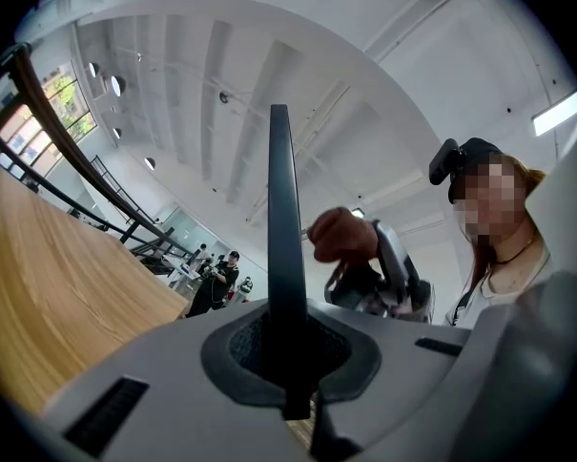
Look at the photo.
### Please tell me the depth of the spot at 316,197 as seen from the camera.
~3.40 meters

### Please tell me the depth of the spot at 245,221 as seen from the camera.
~6.42 meters

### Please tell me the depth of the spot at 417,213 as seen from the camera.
~2.14 meters

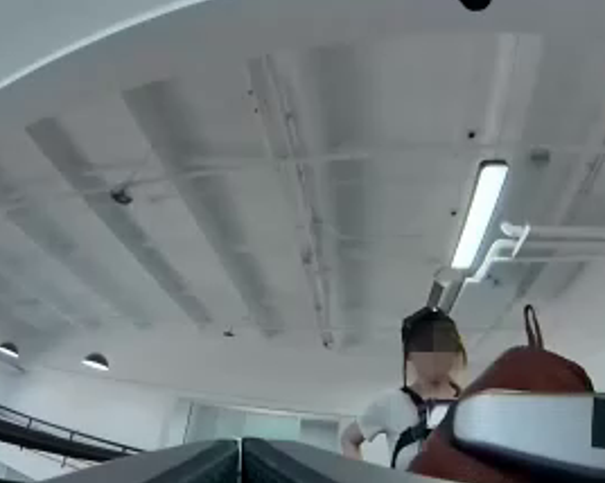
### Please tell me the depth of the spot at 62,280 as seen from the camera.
~5.61 meters

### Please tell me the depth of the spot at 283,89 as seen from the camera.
~2.63 meters

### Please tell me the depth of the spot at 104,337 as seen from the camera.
~7.33 meters

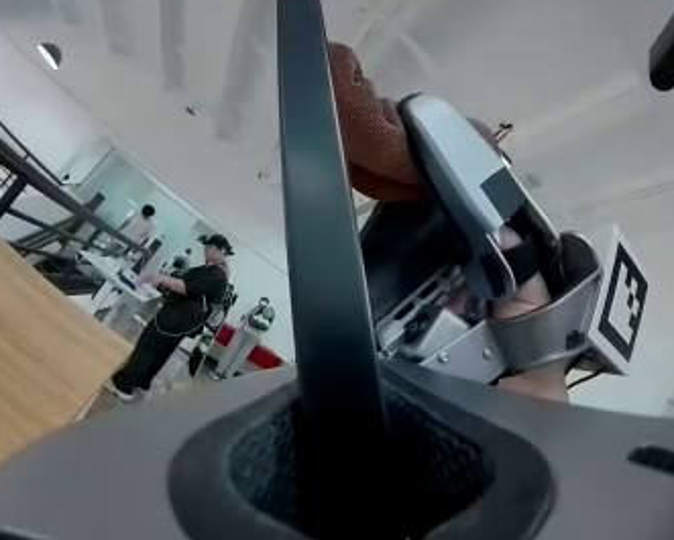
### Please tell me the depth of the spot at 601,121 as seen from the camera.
~1.78 meters

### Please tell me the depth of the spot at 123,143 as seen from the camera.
~5.24 meters

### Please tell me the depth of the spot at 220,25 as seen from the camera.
~3.17 meters

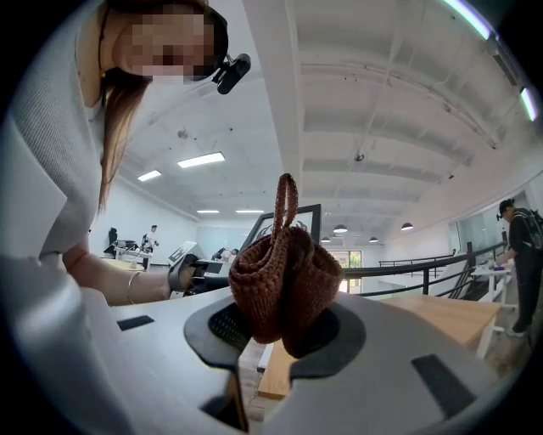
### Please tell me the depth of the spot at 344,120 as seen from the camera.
~2.08 meters

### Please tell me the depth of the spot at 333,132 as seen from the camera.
~2.41 meters

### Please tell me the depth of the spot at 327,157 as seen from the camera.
~3.34 meters

